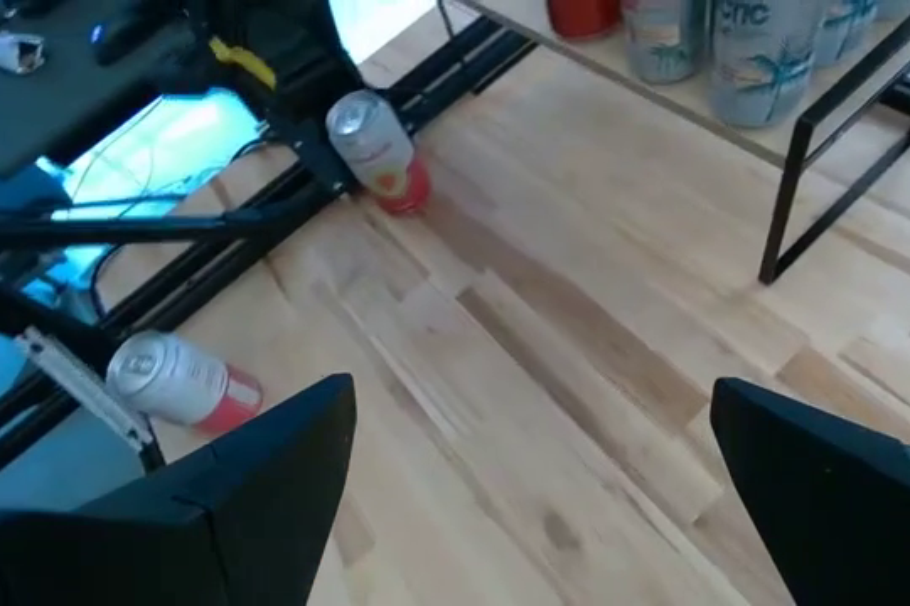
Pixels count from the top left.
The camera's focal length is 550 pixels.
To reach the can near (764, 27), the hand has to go right.
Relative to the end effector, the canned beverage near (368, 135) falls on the left.
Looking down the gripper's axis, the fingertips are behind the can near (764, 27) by twenty-two centimetres.
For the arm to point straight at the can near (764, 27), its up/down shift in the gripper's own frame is nine centimetres up.
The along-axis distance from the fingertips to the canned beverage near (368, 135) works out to forty-two centimetres.
